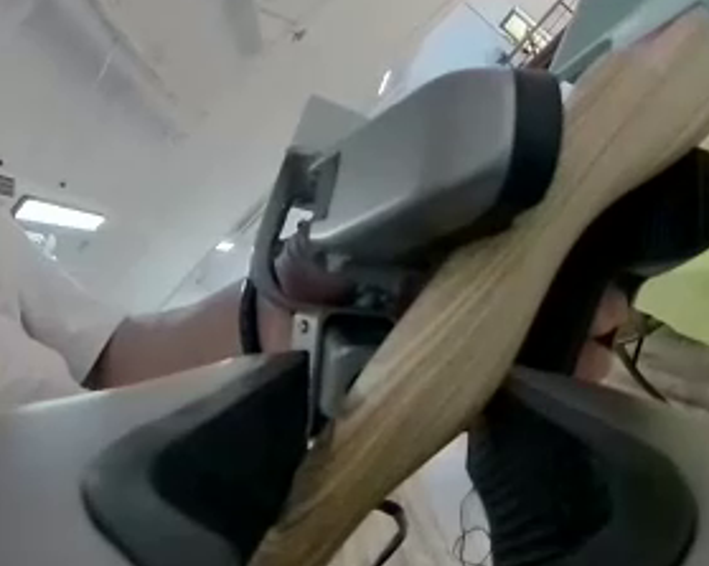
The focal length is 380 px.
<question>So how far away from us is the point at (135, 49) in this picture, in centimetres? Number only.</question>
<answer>260.6</answer>
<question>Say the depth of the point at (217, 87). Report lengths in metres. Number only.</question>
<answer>4.473</answer>
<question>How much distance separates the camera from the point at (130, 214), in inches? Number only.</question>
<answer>177.5</answer>
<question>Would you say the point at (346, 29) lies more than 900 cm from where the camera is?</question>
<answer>No</answer>
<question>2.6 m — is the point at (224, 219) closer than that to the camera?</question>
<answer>No</answer>
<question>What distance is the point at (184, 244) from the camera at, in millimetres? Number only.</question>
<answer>4753</answer>
